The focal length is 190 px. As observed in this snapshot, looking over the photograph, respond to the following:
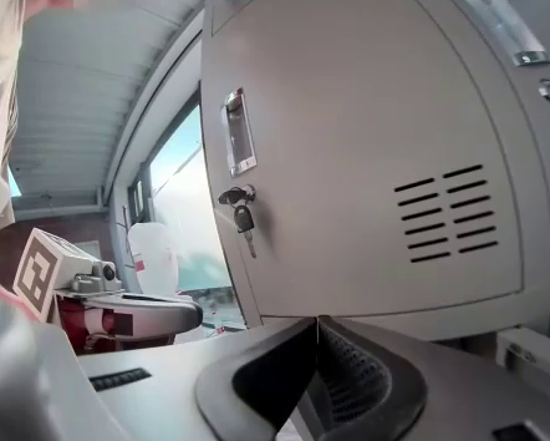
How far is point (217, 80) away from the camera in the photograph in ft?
0.785

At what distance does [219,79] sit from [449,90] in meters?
0.276

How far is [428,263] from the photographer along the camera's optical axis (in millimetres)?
105

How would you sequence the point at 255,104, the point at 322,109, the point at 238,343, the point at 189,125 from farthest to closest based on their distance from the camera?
the point at 189,125 > the point at 255,104 > the point at 322,109 > the point at 238,343

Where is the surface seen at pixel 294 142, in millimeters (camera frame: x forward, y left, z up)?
(167, -16, 72)

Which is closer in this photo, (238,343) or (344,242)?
(238,343)

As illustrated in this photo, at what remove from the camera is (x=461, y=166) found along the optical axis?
85mm

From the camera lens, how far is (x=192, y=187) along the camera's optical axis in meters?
1.700

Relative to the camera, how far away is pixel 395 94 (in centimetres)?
10.8

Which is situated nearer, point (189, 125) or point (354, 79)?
point (354, 79)

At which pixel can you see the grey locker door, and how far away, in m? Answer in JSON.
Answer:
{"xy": [381, 141], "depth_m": 0.119}

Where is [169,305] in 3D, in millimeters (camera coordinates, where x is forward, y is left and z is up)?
(156, 96, -74)

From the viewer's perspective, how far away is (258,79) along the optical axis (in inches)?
7.49

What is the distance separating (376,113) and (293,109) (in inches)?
3.13

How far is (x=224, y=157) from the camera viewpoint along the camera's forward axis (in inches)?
9.03

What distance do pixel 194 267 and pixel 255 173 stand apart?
6.096 ft

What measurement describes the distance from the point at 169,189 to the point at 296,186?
223.7cm

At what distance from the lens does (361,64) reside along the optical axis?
0.120 meters

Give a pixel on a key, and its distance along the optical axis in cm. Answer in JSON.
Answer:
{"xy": [245, 218], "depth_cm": 18.3}
